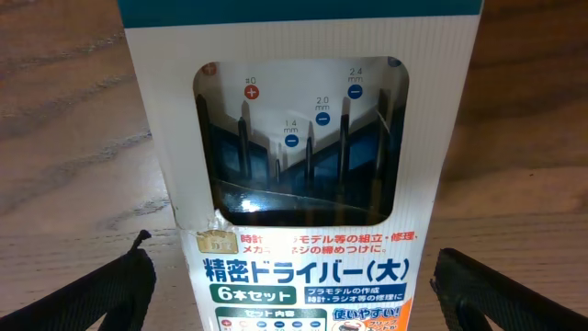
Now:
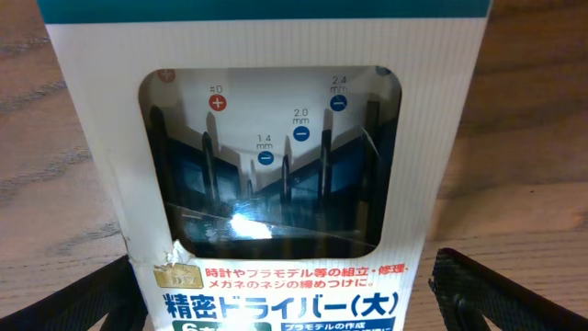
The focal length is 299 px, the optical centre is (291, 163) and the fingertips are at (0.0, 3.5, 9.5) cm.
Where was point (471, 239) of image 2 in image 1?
[476, 220]
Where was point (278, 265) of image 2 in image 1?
[303, 232]
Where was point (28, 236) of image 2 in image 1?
[83, 212]
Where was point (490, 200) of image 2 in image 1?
[492, 183]
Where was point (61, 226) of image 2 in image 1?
[110, 203]
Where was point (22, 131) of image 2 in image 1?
[84, 120]
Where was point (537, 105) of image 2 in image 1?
[532, 94]
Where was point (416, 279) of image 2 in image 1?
[425, 248]
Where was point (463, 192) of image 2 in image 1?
[467, 175]
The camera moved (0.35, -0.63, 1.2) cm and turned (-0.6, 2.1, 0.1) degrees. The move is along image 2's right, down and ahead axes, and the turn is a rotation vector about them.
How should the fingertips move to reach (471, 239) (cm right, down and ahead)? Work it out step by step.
Same point in image 1: (476, 220)
Lens distortion: small
Without the rotation = (476, 220) rotated by (0.6, -2.1, -0.1) degrees = (461, 215)
Shift in y = 215 - 239 = -24 px
Pixels from centre = 215 - 163 = 52 px
Depth = (focal length * move down - pixels from centre * move ahead) / shift = (299 * (-0.63) - 52 * 1.2) / (-24) = (-188.37 - 62.4) / (-24) = -250.77 / (-24) = 10.4 cm
Right of the camera = (x - centre x) * depth / focal length = (471 - 291) * 10.4 / 299 = 6.3 cm
Down from the camera = (y - centre y) * depth / focal length = (239 - 163) * 10.4 / 299 = 2.6 cm
Offset = (right, down, depth) - fingertips = (6.3, 2.6, 10.4) - (0.0, 3.5, 9.5) = (6.3, -0.9, 0.9) cm
Would the fingertips close on that exact spot? no
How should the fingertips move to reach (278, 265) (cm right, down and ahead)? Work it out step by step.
Same point in image 1: (303, 232)
Lens distortion: small
Without the rotation = (303, 232) rotated by (0.6, -2.1, -0.1) degrees = (292, 229)
Shift in y = 229 - 265 = -36 px
Pixels from centre = 229 - 163 = 66 px
Depth = (focal length * move down - pixels from centre * move ahead) / shift = (299 * (-0.63) - 66 * 1.2) / (-36) = (-188.37 - 79.2) / (-36) = -267.57 / (-36) = 7.4 cm
Right of the camera = (x - centre x) * depth / focal length = (278 - 291) * 7.4 / 299 = -0.3 cm
Down from the camera = (y - centre y) * depth / focal length = (265 - 163) * 7.4 / 299 = 2.5 cm
Offset = (right, down, depth) - fingertips = (-0.3, 2.5, 7.4) - (0.0, 3.5, 9.5) = (-0.3, -1.0, -2.1) cm
Would the fingertips close on that exact spot? maybe
